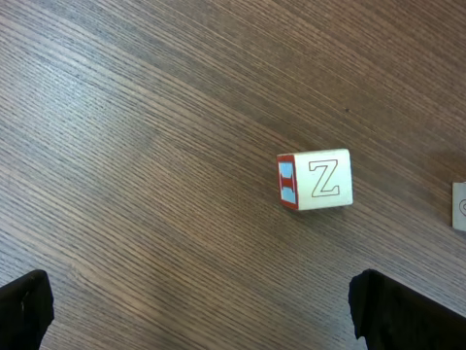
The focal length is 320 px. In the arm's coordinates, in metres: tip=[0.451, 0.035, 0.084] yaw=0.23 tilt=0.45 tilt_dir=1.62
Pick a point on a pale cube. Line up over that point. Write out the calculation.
Pale cube: at (315, 171)
Spot straight below the gripper: (191, 229)
Offset right in the picture ~ 0.063 m
Offset up in the picture ~ 0.036 m
Picture right, in the arm's axes = (cos(yaw), sin(yaw)) = (cos(0.23), sin(0.23)) = (0.974, 0.228)
Picture up, in the arm's axes = (-sin(yaw), cos(yaw)) = (-0.228, 0.974)
Move = offset right * picture right + offset up * picture up = 0.063 * (0.974, 0.228) + 0.036 * (-0.228, 0.974) = (0.053, 0.049) m
Target = tip + move = (0.451, 0.035) + (0.053, 0.049) = (0.504, 0.084) m
Length of the move = sqrt(0.053**2 + 0.049**2) = 0.072 m
Lined up before the move (within 0.02 m)? 0.072 >= 0.02, so no
